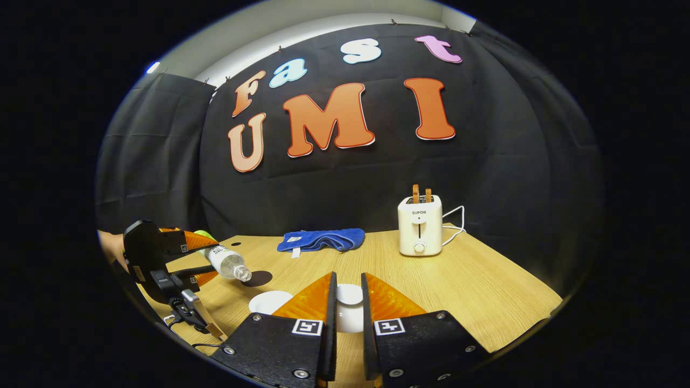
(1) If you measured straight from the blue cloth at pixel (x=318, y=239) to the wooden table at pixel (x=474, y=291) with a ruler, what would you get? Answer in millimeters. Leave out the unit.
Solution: 525
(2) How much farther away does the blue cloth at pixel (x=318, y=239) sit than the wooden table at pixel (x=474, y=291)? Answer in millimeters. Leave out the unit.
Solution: 402
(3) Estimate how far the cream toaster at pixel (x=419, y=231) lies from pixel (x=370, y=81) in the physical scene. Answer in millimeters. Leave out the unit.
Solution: 657
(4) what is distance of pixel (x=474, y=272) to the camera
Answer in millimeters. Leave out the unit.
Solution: 258
